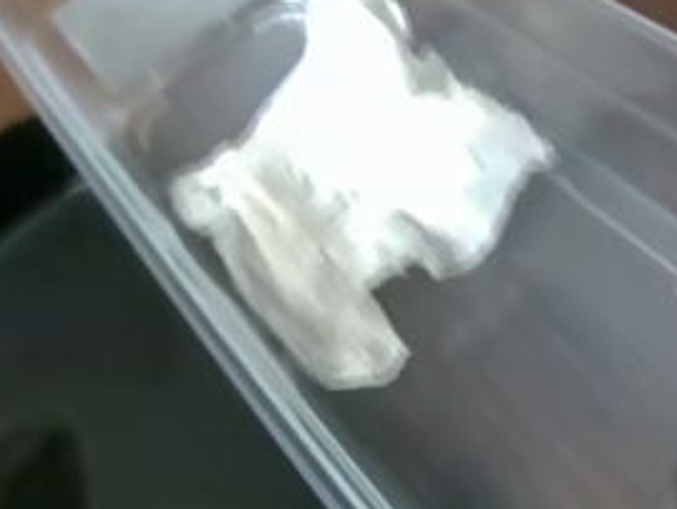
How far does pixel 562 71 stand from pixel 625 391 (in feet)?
0.33

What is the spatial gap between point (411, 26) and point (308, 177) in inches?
2.71

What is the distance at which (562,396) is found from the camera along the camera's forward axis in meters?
0.26

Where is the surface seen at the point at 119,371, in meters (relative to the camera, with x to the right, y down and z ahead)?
(-0.083, 0.044, 0.321)

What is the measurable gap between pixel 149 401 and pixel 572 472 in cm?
15.3

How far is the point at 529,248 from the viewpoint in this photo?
0.942 feet

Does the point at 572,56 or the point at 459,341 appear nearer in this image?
the point at 572,56

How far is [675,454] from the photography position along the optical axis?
24.2cm

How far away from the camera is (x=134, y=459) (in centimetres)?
30.0

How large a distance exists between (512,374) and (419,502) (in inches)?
1.97

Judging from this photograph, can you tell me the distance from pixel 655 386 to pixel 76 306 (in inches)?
8.89

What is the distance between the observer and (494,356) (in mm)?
273

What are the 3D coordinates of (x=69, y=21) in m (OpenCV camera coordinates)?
(-0.115, -0.099, 0.345)

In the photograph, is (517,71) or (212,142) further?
(212,142)

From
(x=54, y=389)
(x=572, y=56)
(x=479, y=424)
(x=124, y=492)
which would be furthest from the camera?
(x=54, y=389)

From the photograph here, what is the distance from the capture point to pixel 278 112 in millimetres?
334

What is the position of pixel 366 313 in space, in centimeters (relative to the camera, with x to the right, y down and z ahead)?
(0.9, 1.9, 27.0)

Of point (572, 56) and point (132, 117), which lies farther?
point (132, 117)

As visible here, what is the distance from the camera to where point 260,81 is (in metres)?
0.38

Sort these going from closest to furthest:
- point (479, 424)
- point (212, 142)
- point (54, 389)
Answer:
1. point (479, 424)
2. point (54, 389)
3. point (212, 142)

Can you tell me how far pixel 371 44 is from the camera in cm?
29.4

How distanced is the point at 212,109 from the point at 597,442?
0.733 feet

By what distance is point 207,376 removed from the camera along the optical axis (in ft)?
1.01
